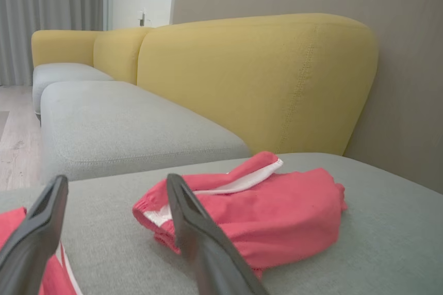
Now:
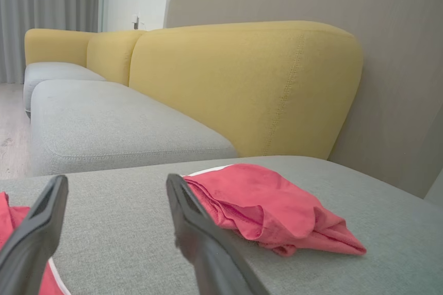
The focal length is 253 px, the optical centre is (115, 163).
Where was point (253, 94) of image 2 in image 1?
[265, 91]
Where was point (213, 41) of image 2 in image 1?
[221, 37]
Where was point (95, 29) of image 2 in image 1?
[100, 27]
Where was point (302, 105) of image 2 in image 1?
[316, 101]
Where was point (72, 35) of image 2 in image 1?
[78, 35]
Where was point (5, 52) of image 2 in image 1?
[13, 55]
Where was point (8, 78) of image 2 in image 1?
[17, 80]
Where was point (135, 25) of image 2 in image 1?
[141, 22]
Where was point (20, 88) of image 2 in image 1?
[29, 91]
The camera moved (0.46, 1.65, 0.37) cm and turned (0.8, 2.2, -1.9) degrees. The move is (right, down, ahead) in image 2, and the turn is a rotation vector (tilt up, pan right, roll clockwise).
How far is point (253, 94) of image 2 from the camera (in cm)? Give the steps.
In image 1: (265, 91)
Lens distortion: small
Without the rotation = (265, 91) rotated by (-0.8, -2.2, 1.9) degrees = (254, 101)
Parallax in y = 101 - 94 = 7 px, too small to triangulate
Depth ≈ 71.7 cm
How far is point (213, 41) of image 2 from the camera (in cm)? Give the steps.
In image 1: (221, 37)
Lens distortion: small
Without the rotation = (221, 37) rotated by (-0.8, -2.2, 1.9) degrees = (213, 47)
Parallax in y = 47 - 41 = 6 px, too small to triangulate
Depth ≈ 89.2 cm
